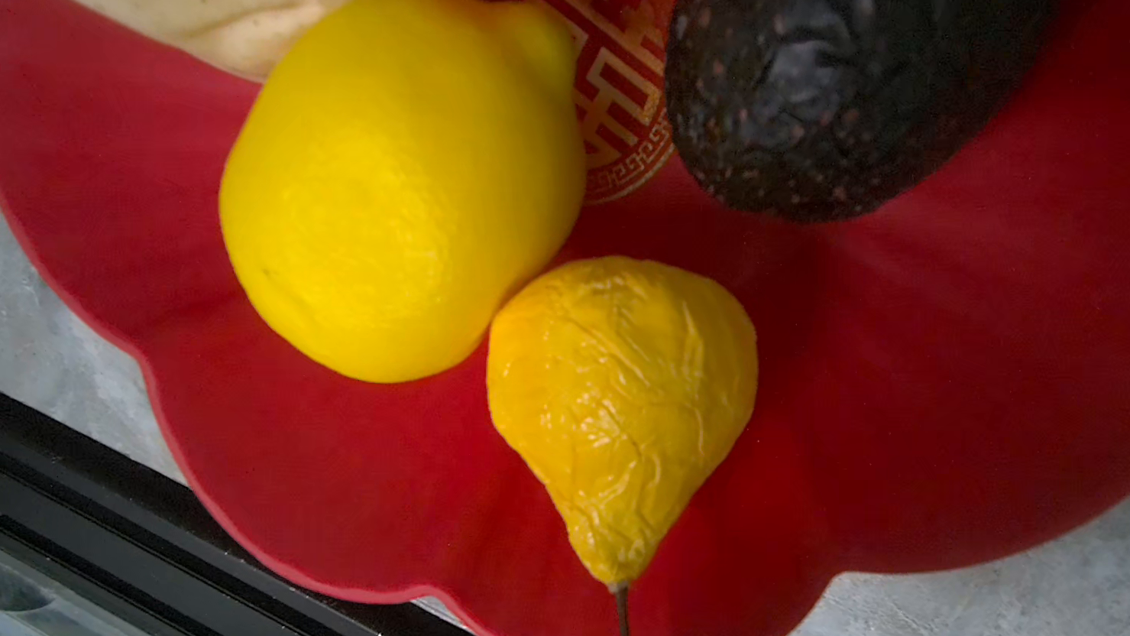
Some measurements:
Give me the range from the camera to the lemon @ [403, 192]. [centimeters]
8.6 centimetres from the camera.
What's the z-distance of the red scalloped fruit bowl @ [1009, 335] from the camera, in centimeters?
Approximately 9.8 centimetres.
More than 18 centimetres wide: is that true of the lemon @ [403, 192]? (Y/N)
N
